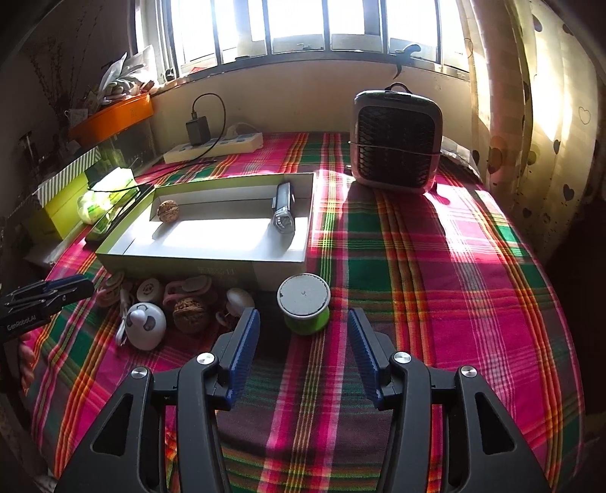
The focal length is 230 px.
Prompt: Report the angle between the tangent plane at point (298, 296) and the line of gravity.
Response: 86 degrees

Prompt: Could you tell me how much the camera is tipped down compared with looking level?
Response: 42 degrees

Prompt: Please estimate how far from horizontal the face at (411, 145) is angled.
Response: 82 degrees

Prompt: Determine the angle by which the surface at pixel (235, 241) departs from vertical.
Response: 87 degrees

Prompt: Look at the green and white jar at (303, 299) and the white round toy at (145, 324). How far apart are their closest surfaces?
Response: 9.3 centimetres

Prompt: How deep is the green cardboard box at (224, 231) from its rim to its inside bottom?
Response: 3.5 centimetres

